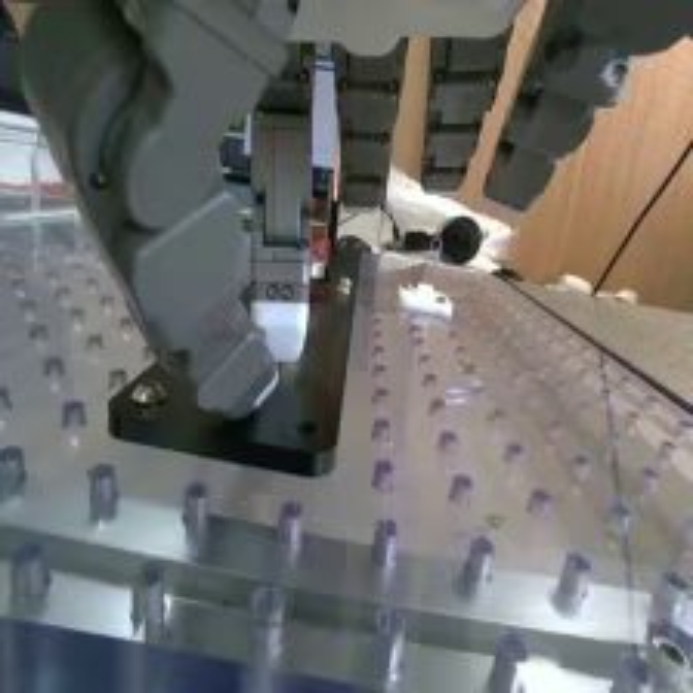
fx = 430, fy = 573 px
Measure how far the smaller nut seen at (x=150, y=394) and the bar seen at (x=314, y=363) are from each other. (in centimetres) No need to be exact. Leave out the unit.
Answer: 7
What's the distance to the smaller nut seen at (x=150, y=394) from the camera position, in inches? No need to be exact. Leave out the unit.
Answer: 5
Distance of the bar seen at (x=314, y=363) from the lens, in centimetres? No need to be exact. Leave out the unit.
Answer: 18
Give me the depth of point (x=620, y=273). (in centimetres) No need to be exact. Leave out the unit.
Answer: 285
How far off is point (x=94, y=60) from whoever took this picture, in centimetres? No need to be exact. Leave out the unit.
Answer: 6
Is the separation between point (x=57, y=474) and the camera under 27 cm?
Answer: yes
